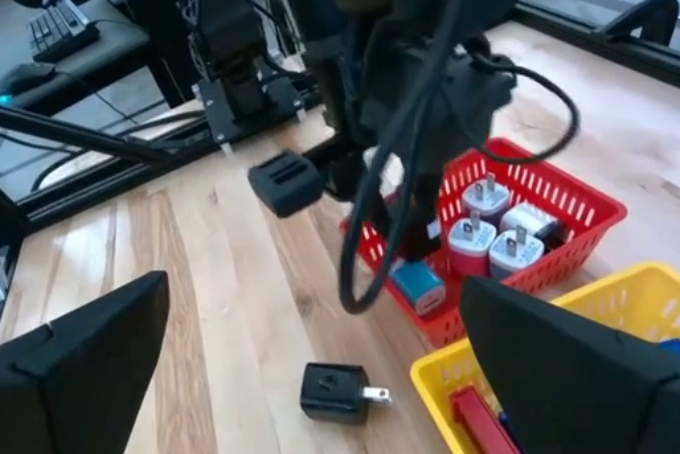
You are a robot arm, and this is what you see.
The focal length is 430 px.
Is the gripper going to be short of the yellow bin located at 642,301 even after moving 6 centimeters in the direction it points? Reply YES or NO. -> YES.
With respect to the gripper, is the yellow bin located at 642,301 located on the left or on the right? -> Right.
